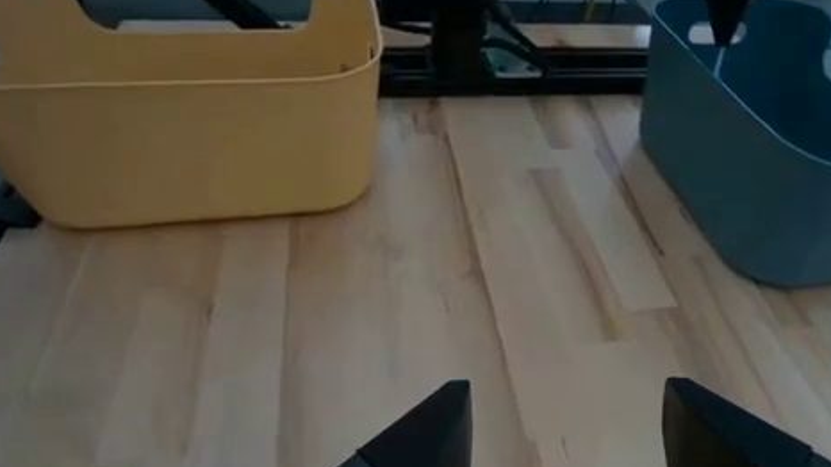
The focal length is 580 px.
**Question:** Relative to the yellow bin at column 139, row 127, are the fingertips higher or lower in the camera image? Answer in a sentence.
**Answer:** The fingertips are lower in the camera image.

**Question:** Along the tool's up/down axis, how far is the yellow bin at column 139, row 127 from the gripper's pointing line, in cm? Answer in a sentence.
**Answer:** To bring the jaws onto the yellow bin at column 139, row 127 vertically in the wrist view, the gripper should travel 3.2 cm up.

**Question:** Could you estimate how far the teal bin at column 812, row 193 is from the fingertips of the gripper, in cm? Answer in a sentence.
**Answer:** From the fingertips, the distance to the teal bin at column 812, row 193 comes to 33.0 cm.

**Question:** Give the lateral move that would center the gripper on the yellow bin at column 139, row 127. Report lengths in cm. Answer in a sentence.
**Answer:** For the fingers to line up with the yellow bin at column 139, row 127, the hand should shift 23.3 cm left.

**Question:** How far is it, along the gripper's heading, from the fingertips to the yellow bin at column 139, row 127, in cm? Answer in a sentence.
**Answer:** In the gripper's forward direction, the gap from the tips to the yellow bin at column 139, row 127 measures 27.5 cm.

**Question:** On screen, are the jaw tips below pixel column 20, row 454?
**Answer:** No.

